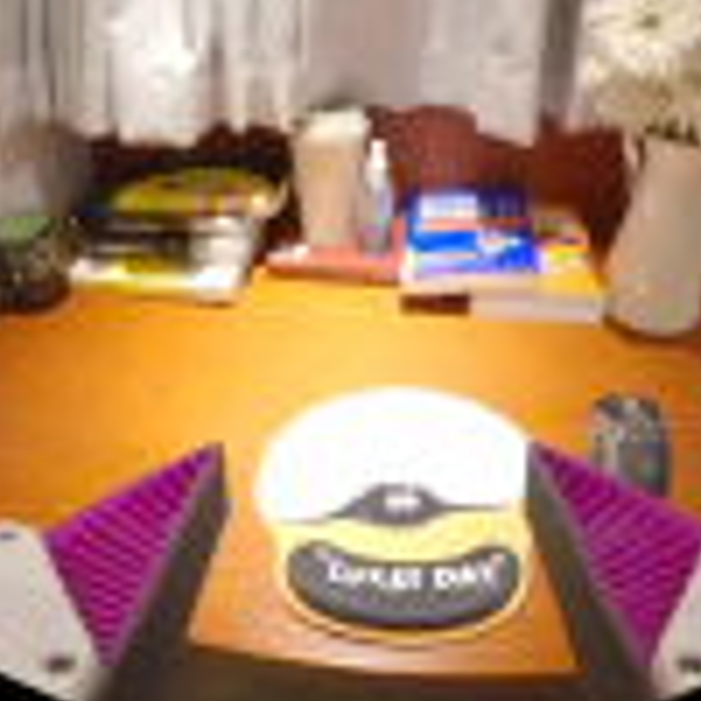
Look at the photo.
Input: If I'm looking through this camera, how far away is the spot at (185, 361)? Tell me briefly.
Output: 608 millimeters, roughly.
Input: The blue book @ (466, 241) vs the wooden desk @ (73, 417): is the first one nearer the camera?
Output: No.
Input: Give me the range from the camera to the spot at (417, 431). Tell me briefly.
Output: Estimated at 529 millimeters.
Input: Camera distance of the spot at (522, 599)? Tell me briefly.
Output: Somewhere near 401 millimeters.
